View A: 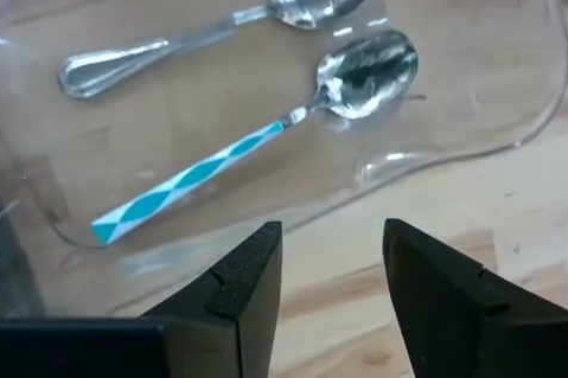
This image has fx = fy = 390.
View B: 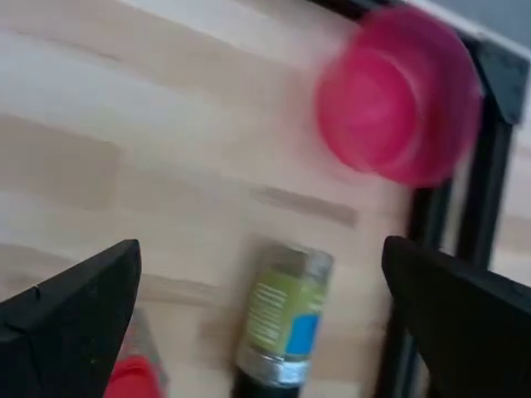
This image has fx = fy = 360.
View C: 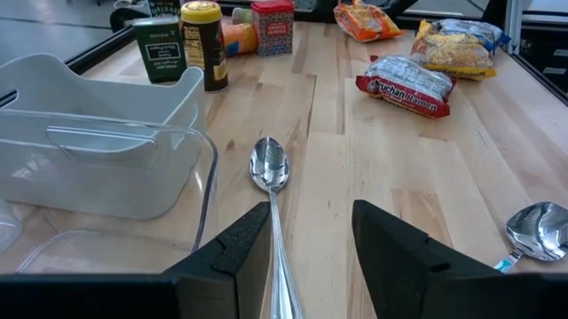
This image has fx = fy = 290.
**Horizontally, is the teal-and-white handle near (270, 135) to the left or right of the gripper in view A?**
left

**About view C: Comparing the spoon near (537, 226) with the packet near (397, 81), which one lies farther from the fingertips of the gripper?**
packet

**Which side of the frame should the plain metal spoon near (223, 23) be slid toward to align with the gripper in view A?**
right

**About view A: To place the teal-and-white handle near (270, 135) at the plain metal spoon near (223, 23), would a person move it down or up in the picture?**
up

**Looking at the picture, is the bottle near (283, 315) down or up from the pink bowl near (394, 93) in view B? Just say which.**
down

